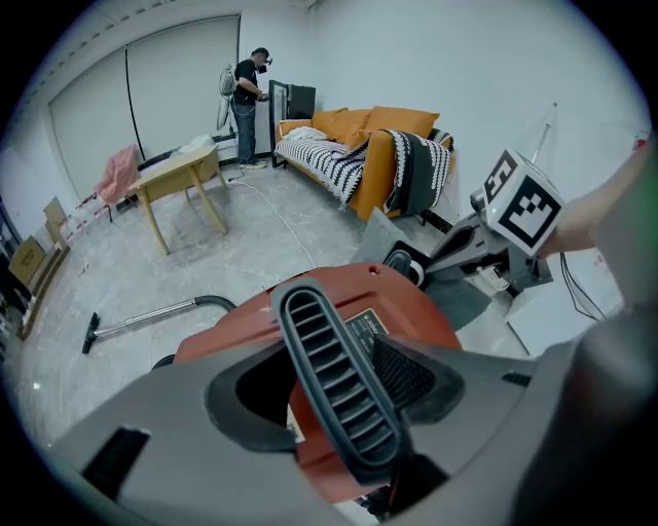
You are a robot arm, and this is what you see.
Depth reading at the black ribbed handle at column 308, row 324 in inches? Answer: 3.2 inches
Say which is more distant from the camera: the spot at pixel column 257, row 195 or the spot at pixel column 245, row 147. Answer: the spot at pixel column 245, row 147
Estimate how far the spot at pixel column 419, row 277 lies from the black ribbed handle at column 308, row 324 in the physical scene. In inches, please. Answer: 8.0 inches
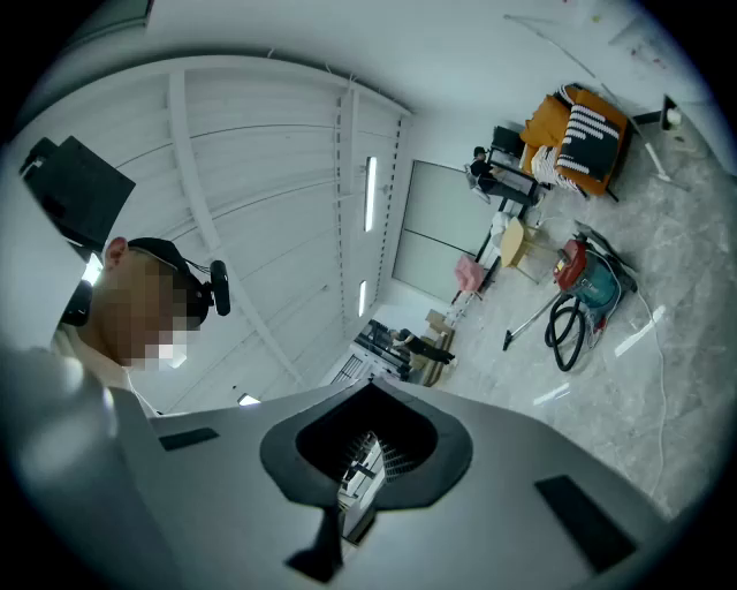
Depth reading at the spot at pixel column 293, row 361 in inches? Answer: 130.2 inches
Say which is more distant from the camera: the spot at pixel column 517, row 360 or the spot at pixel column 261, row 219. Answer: the spot at pixel column 261, row 219
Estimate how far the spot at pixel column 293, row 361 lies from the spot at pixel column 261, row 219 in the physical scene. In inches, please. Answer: 109.2 inches
